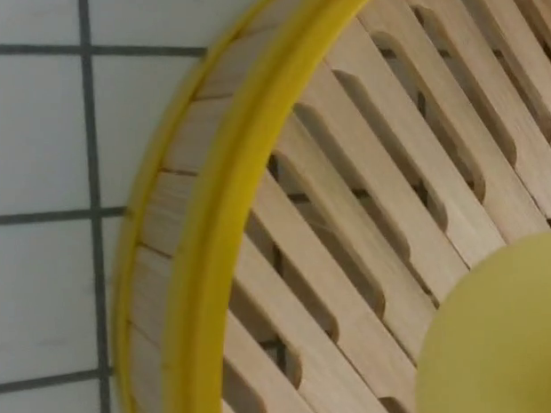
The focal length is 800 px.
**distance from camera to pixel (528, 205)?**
Roughly 22.2 cm.

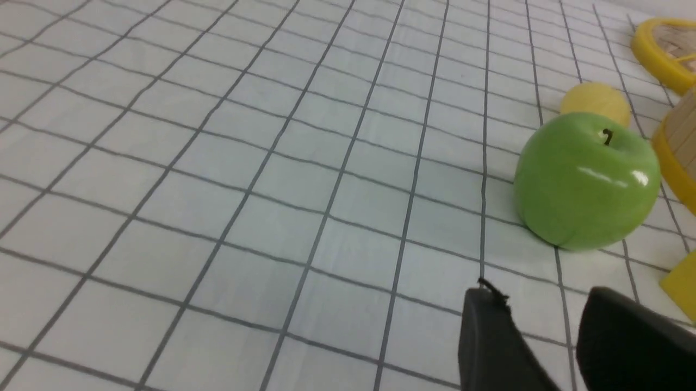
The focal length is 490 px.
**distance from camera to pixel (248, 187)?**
Roughly 29.4 cm.

